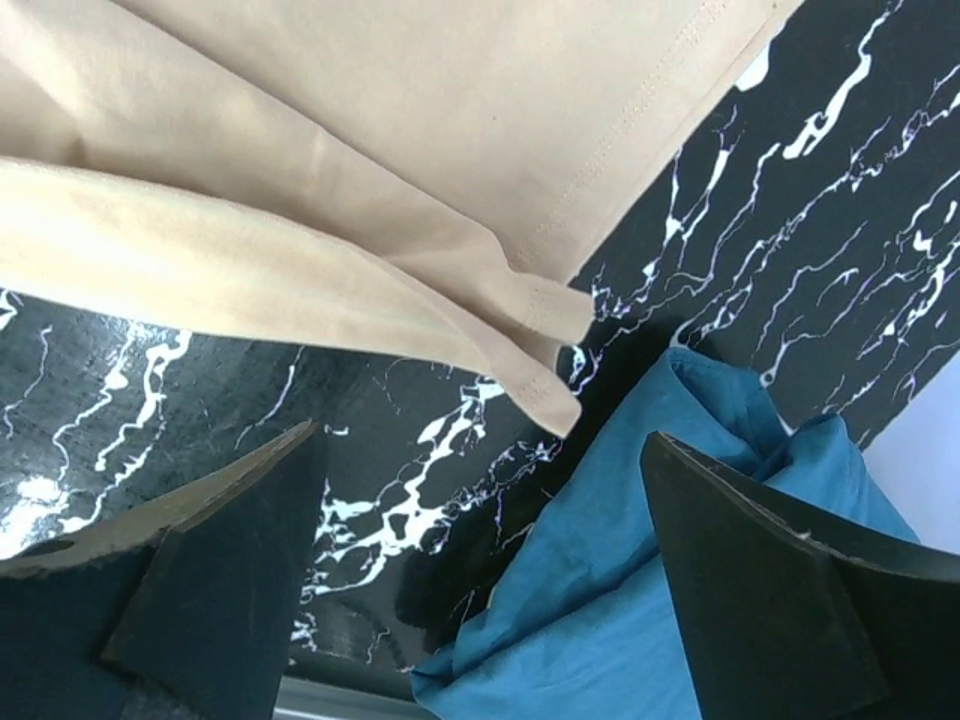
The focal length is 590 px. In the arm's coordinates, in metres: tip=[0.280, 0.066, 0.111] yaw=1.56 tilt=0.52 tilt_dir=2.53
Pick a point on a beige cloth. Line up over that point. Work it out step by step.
Beige cloth: pixel (378, 176)
Going straight down, the gripper lands at: (414, 332)
Offset right in the picture ≈ -0.007 m
Offset up in the picture ≈ 0.054 m
Picture right, in the arm's axes = (cos(yaw), sin(yaw)) = (cos(1.56), sin(1.56)) = (0.011, 1.000)
Picture up, in the arm's axes = (-sin(yaw), cos(yaw)) = (-1.000, 0.011)
Move = offset right × picture right + offset up × picture up = -0.007 × (0.011, 1.000) + 0.054 × (-1.000, 0.011) = (-0.054, -0.006) m
Target = tip + move = (0.280, 0.066) + (-0.054, -0.006) = (0.226, 0.060) m
Distance to move = √((-0.054)² + (-0.006)²) = 0.054 m
Lined up before moving (within 0.02 m)? 0.054 ≥ 0.02, so no
